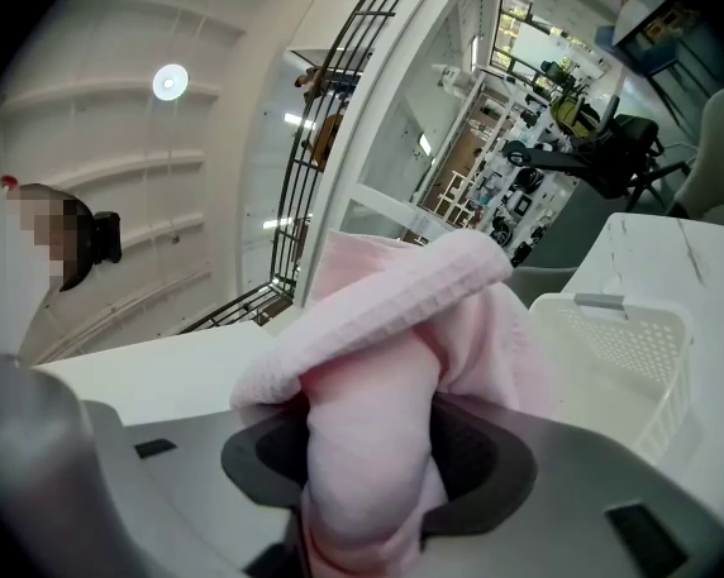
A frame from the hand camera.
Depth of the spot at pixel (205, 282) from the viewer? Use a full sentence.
The spot at pixel (205, 282) is at a depth of 5.31 m.
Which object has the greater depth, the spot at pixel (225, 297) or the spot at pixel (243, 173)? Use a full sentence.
Between the spot at pixel (225, 297) and the spot at pixel (243, 173), the one lying at greater depth is the spot at pixel (225, 297).
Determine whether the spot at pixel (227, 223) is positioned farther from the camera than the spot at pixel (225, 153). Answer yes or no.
yes
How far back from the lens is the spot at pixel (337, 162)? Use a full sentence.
From the lens, the spot at pixel (337, 162) is about 2.35 m away.
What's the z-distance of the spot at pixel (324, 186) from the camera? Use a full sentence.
The spot at pixel (324, 186) lies at roughly 2.58 m from the camera.
